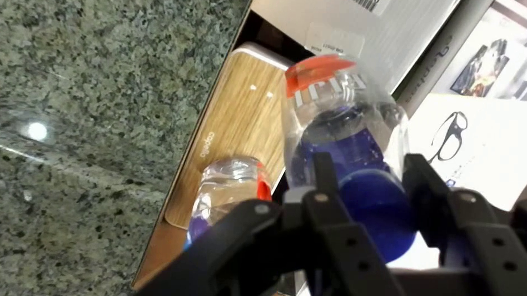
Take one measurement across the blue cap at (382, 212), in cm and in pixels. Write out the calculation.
Real size: about 3.4 cm
Opposite edges: (357, 171), (406, 251)
Size in pixels = sqrt((406 - 357)^2 + (251 - 171)^2) = 94 px
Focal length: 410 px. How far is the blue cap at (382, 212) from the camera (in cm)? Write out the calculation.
Depth = focal length * real size / size in pixels = 410 * 3.4 / 94 = 14.8 cm
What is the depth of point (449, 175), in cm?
36.6
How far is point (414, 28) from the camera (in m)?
0.32
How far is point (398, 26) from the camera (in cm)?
32.8
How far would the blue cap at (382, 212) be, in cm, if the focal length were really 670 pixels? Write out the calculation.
Depth = focal length * real size / size in pixels = 670 * 3.4 / 94 = 24.2 cm
